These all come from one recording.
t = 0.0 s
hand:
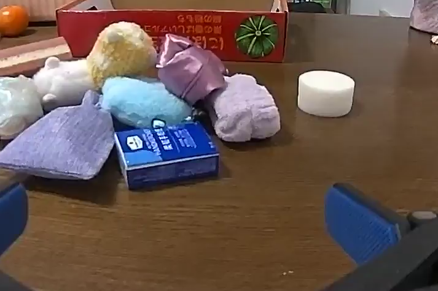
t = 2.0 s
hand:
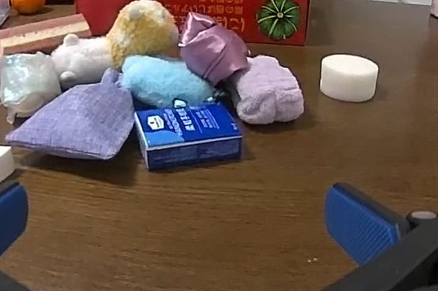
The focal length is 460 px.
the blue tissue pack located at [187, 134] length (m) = 0.078
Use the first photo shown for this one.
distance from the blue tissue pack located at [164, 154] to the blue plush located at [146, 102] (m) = 0.071
